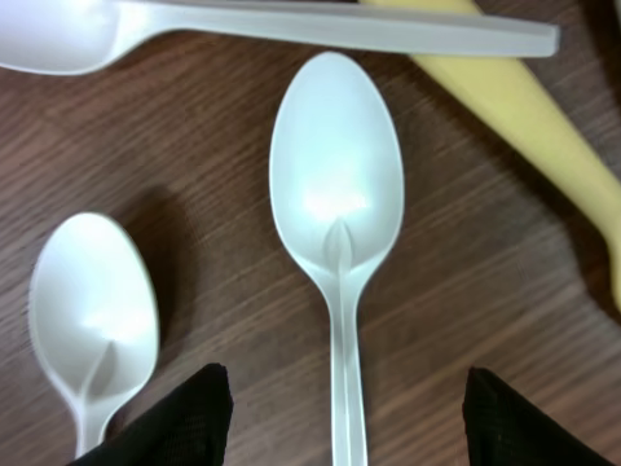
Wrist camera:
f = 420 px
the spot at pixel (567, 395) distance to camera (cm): 13
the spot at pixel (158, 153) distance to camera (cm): 13
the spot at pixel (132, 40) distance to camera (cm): 12
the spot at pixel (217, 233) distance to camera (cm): 13
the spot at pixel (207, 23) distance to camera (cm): 12
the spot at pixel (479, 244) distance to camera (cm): 13
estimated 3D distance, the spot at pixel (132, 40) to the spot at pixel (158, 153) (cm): 3
